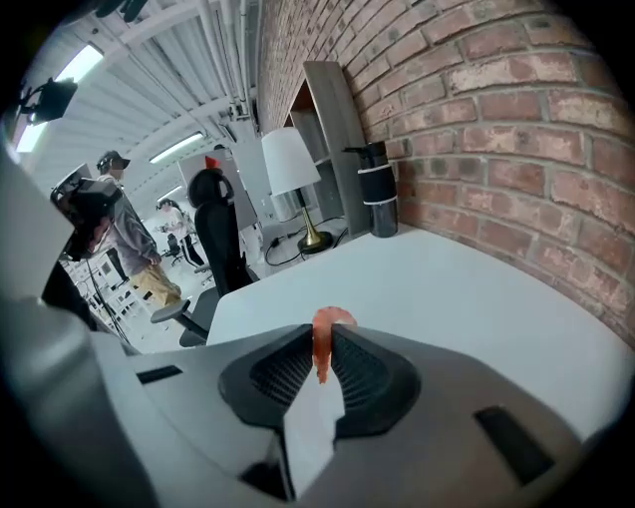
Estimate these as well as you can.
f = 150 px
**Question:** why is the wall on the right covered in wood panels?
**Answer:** it's not wood panels, that wall is red brick.

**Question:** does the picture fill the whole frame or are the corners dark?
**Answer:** the corners are dark, like it was shot through a wide fisheye lens.

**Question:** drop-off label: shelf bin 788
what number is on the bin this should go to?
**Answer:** 788

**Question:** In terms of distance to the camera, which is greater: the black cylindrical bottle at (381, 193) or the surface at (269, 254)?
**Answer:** The surface at (269, 254)

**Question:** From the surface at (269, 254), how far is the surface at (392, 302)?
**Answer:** 493 mm

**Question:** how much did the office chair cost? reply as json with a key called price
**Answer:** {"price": "can't tell from the photo"}

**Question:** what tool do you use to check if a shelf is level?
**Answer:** a spirit level

